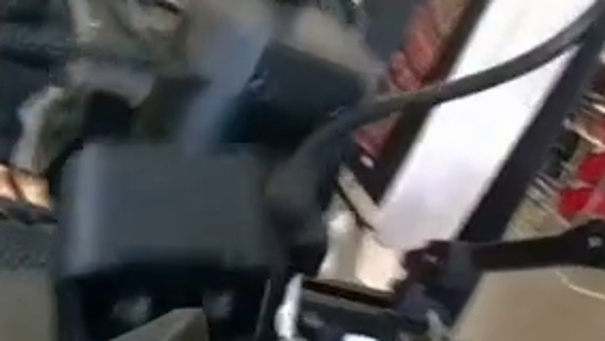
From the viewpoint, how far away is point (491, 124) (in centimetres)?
286.3

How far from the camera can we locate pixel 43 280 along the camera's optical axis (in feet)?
2.44

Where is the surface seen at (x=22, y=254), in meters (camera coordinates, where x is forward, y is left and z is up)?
(0.776, 0.295, -0.092)

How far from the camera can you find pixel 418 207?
318.0cm

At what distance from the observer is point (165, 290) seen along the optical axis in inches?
7.10

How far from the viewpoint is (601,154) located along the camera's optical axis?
15.543ft

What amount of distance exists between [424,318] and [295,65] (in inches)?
32.37

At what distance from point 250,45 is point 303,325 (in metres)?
0.75

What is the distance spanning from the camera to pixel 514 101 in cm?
275.4

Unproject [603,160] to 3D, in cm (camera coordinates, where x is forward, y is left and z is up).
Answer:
(472.1, -215.4, 7.5)

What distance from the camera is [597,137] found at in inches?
187.04

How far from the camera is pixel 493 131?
2833 mm

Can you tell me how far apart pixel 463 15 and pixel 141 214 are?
3336 mm

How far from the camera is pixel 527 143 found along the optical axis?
8.713 feet

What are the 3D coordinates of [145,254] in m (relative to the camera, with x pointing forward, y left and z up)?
(0.173, 0.037, -0.021)

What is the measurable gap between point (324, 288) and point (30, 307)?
0.39m

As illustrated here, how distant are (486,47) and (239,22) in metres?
3.01
